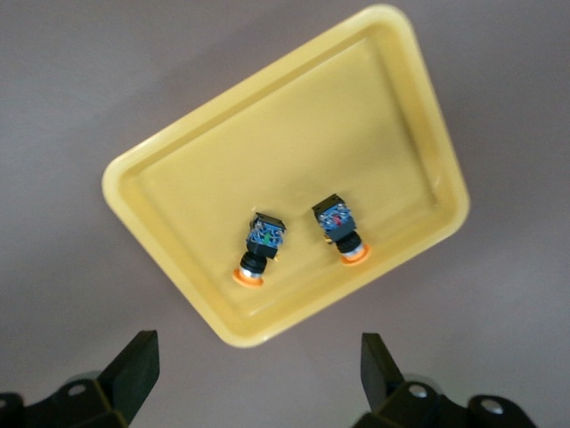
Looking through the camera, point (x=224, y=290) is about 414 millimetres away.
The tray located at (x=374, y=116) has a depth from the camera of 370 millimetres.
In the comparison between point (x=16, y=260) and point (x=62, y=84), the closer to the camera is point (x=62, y=84).
Point (x=391, y=216) sits 416 millimetres from the camera.
